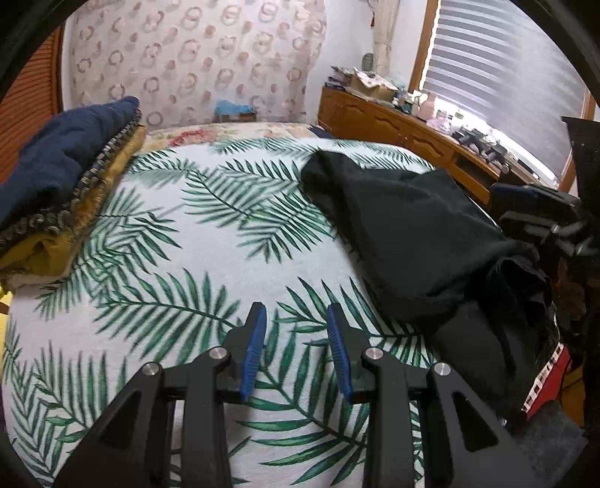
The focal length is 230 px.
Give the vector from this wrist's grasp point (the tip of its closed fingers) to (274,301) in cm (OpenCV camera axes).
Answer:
(-1.5, -0.1, 1.8)

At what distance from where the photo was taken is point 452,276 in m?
0.143

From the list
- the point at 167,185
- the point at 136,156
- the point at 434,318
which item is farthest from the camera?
the point at 136,156

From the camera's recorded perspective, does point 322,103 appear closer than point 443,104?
No

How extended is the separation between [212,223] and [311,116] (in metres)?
2.308

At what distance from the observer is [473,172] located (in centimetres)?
95.8

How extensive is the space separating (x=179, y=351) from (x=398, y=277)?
14.8 cm

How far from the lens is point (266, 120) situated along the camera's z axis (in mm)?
1895

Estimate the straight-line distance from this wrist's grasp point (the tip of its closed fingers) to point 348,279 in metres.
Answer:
0.058

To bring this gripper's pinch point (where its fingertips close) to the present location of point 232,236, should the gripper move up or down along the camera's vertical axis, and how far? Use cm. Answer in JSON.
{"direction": "up", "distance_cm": 4.6}

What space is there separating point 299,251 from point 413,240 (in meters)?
0.092

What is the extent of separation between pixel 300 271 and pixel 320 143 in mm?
285

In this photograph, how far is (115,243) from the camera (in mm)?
153

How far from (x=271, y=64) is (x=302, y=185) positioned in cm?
200.9

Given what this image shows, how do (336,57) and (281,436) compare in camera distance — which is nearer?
(281,436)

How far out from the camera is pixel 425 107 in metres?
1.262

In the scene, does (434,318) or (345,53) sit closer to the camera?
(434,318)

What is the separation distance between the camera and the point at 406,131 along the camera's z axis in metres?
1.249

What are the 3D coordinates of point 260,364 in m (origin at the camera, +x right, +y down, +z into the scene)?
(-0.021, 0.065, 0.118)

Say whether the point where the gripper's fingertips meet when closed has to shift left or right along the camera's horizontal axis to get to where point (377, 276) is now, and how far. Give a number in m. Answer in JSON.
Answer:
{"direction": "right", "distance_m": 0.055}

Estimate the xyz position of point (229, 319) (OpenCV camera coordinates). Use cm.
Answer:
(-4.3, 4.3, 13.4)

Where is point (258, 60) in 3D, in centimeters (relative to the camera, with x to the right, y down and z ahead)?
(-34.1, -161.9, 145.4)

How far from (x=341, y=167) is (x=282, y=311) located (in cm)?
14.2

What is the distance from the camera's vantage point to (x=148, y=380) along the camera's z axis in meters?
0.056

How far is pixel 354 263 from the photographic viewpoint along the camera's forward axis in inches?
7.23

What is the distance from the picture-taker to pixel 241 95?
1647mm

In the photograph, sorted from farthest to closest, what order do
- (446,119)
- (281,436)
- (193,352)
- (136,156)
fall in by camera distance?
(446,119) → (136,156) → (193,352) → (281,436)
